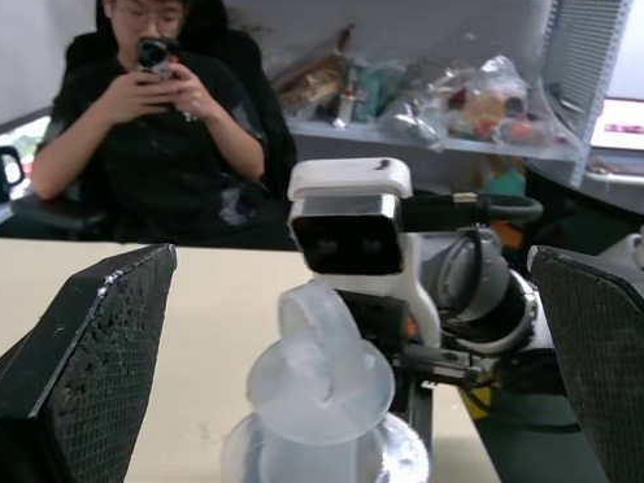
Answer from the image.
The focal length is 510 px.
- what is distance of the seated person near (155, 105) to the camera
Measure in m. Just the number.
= 0.900
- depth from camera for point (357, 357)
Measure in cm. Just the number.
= 16.9
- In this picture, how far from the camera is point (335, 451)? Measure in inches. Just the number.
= 6.2
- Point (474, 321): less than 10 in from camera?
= No
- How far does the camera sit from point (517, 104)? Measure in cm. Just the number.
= 149.6
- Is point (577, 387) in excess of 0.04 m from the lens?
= Yes
